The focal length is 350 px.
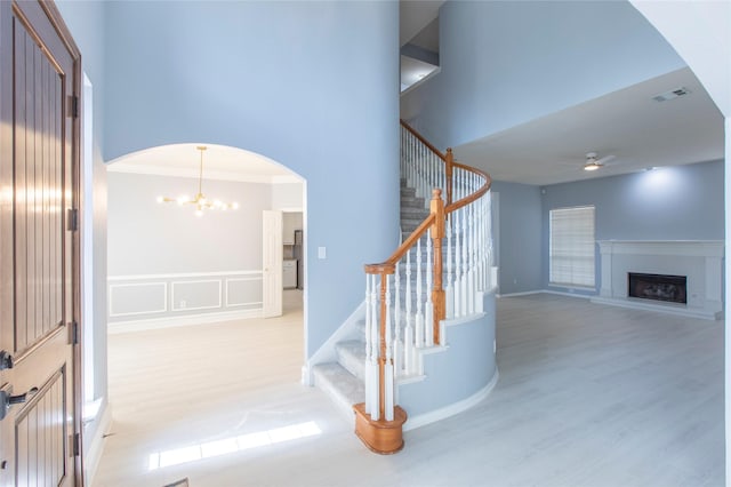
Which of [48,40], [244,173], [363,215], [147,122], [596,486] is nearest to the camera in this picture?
[48,40]

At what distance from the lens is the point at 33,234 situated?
1.38 m

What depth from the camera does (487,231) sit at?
338 centimetres

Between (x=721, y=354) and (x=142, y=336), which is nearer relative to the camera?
(x=721, y=354)

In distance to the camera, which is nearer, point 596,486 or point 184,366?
point 596,486

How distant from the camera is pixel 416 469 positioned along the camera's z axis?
2152mm

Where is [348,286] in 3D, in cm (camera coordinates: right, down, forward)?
(-17, 45, 370)

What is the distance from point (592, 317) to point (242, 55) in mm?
6690

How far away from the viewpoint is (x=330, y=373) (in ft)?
10.8

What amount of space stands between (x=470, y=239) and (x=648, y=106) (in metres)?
2.62

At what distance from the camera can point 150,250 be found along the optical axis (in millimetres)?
5777

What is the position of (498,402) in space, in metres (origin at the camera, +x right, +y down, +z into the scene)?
(1.14, 1.36, 2.99)

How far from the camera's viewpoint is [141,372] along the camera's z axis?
380 centimetres

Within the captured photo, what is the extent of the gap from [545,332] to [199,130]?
5.21m

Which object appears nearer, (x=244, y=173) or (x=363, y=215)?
(x=363, y=215)

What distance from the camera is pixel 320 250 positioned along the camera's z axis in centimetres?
354

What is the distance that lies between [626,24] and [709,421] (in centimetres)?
350

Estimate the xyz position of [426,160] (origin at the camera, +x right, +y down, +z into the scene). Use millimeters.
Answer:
(885, -1199, 5078)

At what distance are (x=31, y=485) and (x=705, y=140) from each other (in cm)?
741

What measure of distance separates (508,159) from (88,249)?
5.91 m

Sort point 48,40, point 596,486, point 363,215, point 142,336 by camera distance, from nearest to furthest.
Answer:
point 48,40
point 596,486
point 363,215
point 142,336

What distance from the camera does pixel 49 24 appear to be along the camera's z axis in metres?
1.52

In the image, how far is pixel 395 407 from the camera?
2.51 meters
